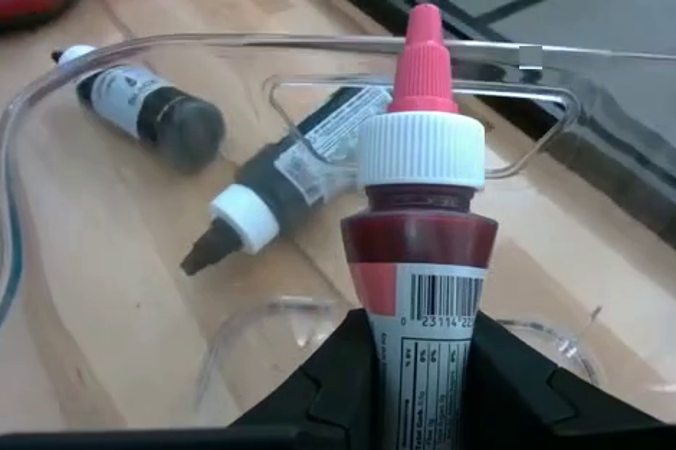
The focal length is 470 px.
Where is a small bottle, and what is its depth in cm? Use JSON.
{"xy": [174, 121], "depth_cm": 20.9}
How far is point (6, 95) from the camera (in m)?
0.272
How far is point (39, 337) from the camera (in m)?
0.184
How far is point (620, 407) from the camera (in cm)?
6.2
